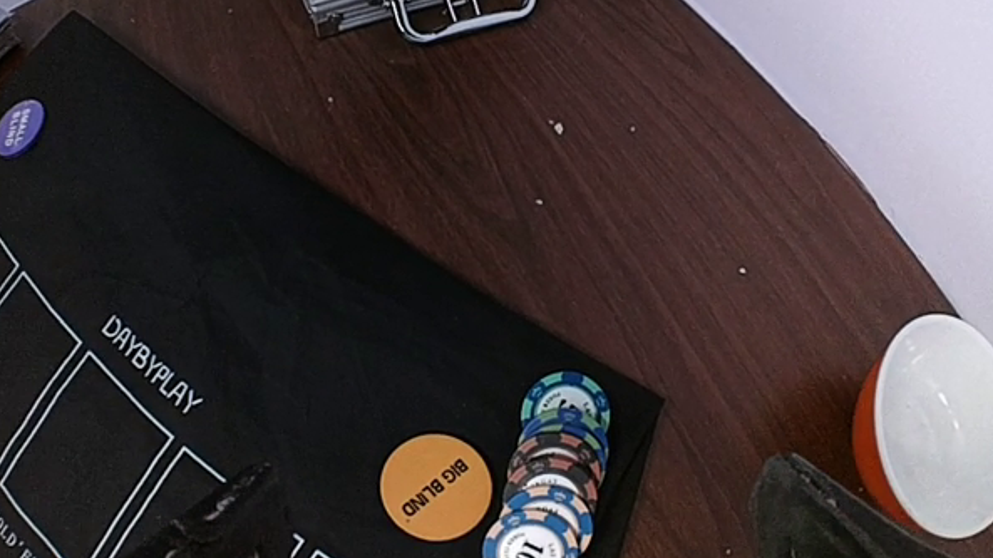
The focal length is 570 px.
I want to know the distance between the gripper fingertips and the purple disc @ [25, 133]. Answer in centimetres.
about 39.7 cm
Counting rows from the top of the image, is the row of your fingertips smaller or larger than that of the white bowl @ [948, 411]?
larger
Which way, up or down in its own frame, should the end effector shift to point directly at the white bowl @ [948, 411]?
down
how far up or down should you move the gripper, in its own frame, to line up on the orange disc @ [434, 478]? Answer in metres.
down by 0.115 m
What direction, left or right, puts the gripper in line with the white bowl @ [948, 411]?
right
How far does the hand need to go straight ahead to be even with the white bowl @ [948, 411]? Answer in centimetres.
about 11.0 cm
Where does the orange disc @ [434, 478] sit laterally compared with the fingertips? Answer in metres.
left by 0.037 m
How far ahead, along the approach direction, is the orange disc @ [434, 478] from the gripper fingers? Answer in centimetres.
about 9.6 cm
